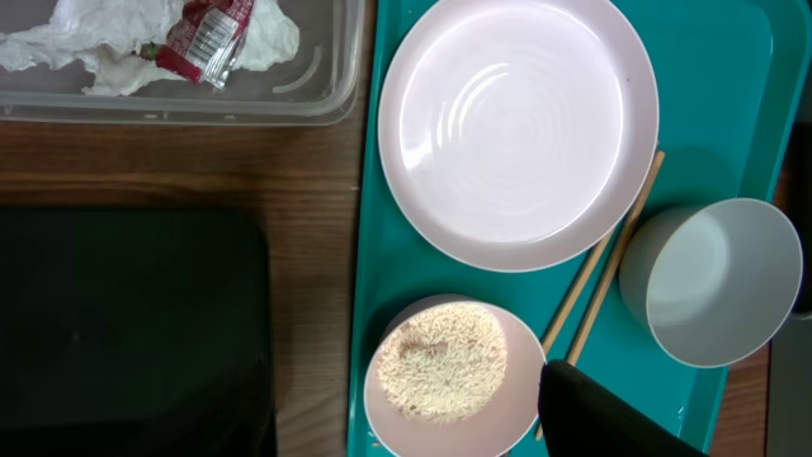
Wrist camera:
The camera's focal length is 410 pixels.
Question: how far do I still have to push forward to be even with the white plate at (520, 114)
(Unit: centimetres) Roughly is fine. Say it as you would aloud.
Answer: twenty-one centimetres

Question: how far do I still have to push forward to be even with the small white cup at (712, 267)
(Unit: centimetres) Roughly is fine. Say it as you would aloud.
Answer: twenty-one centimetres

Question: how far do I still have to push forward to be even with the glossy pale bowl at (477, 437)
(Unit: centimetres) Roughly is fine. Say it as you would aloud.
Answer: thirteen centimetres

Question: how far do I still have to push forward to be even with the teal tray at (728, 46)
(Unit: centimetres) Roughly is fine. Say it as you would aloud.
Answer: twenty-five centimetres

